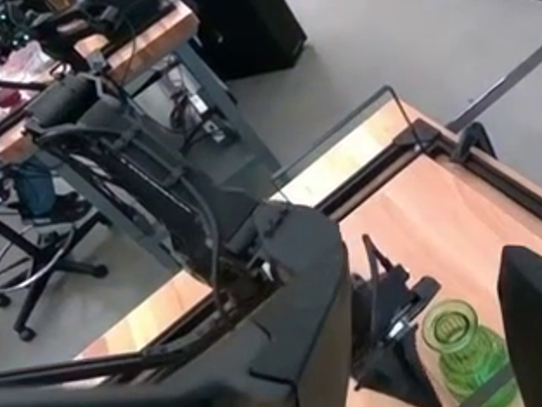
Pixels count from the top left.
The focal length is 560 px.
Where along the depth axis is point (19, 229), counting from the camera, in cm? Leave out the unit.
305.0
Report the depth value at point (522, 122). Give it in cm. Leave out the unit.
198.4
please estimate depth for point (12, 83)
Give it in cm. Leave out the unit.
198.7
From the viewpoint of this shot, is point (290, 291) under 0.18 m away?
Yep.
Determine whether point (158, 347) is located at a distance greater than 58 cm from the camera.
Yep.
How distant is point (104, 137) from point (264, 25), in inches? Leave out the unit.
104.0
